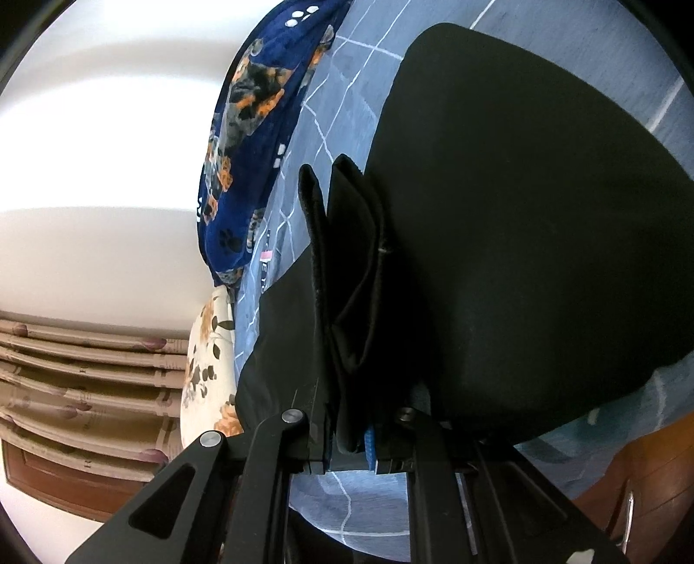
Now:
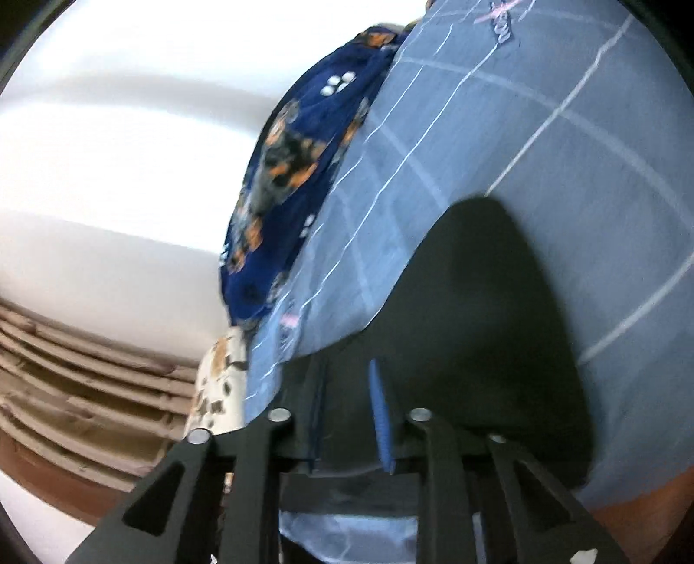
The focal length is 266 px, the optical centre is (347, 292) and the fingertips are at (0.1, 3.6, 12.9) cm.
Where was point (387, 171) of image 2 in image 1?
[355, 70]
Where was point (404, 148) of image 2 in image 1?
[371, 44]
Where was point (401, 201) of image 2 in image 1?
[370, 83]
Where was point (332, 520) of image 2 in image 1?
[328, 479]
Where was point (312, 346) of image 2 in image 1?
[290, 269]
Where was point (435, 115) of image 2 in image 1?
[400, 10]
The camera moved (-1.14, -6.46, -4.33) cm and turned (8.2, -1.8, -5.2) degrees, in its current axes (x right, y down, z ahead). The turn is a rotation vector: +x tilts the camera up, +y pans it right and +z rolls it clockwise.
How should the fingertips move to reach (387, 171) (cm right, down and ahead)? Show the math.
Match in image 1: (355, 70)
Lens distortion: too large to triangulate
Depth ≈ 28.7 cm
Right of the camera ≈ 4.6 cm
Down from the camera ≈ -14.2 cm
From the fingertips = (right, down, depth) - fingertips = (4.6, -14.2, 28.7) - (0.1, 3.6, 12.9) = (4.5, -17.8, 15.8) cm
Is that point where the fingertips would close? no
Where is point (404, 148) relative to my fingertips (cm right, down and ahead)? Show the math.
Match in image 1: (371, 44)
Lens distortion: too large to triangulate
Depth ≈ 26.4 cm
Right of the camera ≈ 6.4 cm
Down from the camera ≈ -16.3 cm
From the fingertips = (right, down, depth) - fingertips = (6.4, -16.3, 26.4) - (0.1, 3.6, 12.9) = (6.3, -19.9, 13.5) cm
Is that point where the fingertips would close? no
